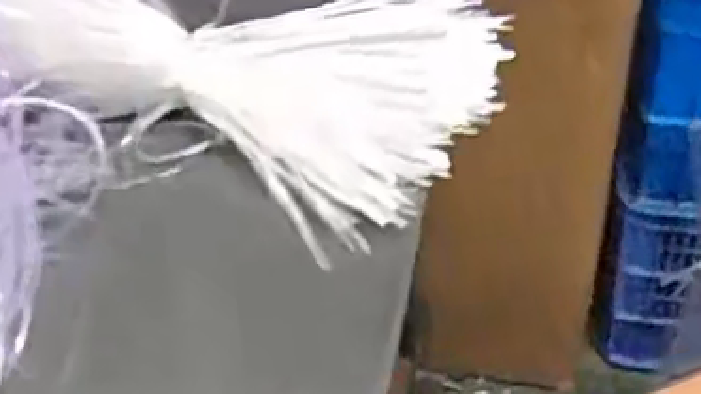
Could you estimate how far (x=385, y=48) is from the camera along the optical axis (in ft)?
2.38

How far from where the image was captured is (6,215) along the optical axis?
2.199 ft

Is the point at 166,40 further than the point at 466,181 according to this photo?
No

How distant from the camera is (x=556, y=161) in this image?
1405 millimetres

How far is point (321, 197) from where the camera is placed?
714 millimetres

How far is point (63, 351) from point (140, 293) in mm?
67

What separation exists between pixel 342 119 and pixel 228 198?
105 mm

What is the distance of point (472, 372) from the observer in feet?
5.14

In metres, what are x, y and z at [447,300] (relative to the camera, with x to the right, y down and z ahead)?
(0.134, 0.143, 1.496)

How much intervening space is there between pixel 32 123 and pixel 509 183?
779 mm

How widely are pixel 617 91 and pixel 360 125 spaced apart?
28.88 inches

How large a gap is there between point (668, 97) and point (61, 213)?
2.711ft

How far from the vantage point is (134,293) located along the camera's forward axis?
682 mm

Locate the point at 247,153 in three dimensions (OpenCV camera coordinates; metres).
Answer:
(-0.073, -0.031, 0.757)

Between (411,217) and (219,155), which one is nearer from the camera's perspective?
(411,217)

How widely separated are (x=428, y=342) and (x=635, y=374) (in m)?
0.32

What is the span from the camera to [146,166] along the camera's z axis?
0.76 m

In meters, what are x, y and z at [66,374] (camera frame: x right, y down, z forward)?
(-0.168, 0.105, 0.628)

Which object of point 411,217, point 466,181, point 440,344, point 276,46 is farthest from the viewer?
point 440,344

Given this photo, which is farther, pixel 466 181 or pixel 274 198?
pixel 466 181

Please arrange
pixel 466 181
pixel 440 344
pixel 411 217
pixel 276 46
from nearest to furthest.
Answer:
pixel 411 217, pixel 276 46, pixel 466 181, pixel 440 344

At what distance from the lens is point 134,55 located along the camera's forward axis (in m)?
0.79

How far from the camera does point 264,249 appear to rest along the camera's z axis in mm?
723
